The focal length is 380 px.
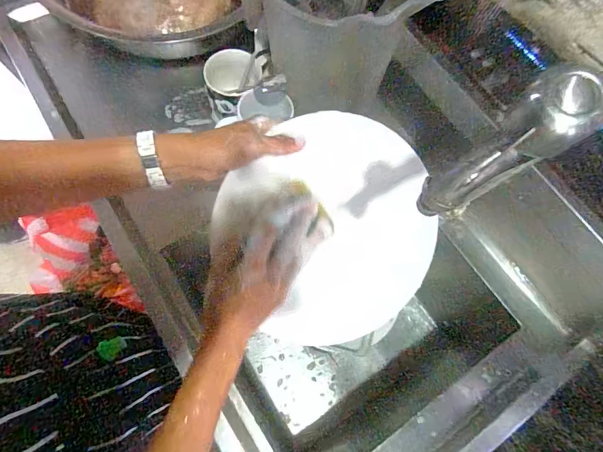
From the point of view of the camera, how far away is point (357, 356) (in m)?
0.759

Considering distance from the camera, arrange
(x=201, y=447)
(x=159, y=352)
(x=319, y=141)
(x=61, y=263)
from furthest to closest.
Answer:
(x=61, y=263) → (x=159, y=352) → (x=319, y=141) → (x=201, y=447)

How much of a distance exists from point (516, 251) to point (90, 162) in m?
0.576

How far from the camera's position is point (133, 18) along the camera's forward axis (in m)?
0.606

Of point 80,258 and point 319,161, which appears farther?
point 80,258

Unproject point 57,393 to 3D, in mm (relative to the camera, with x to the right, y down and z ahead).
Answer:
(-230, 158, 355)

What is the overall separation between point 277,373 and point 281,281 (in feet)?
1.400

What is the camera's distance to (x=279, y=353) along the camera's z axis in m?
0.749

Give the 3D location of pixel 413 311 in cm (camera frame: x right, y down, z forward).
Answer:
(23.0, 17.6, 77.6)

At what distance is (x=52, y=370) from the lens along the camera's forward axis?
14.26 inches

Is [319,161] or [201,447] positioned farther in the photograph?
[319,161]

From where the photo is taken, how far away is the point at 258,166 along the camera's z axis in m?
0.391

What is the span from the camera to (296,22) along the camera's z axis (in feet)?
1.776

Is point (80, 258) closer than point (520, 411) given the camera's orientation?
No

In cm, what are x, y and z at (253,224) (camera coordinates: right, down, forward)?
(-4.9, -0.2, 38.3)

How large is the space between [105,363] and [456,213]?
1.680 feet

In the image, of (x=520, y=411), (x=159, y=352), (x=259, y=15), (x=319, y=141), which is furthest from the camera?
(x=259, y=15)

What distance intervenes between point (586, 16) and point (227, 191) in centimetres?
30.1

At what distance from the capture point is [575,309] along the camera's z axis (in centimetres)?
54.2

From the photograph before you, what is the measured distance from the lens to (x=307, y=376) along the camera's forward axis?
742mm

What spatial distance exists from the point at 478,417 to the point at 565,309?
0.207 meters

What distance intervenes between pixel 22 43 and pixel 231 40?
0.388 metres

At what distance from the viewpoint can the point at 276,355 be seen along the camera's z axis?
0.748 meters
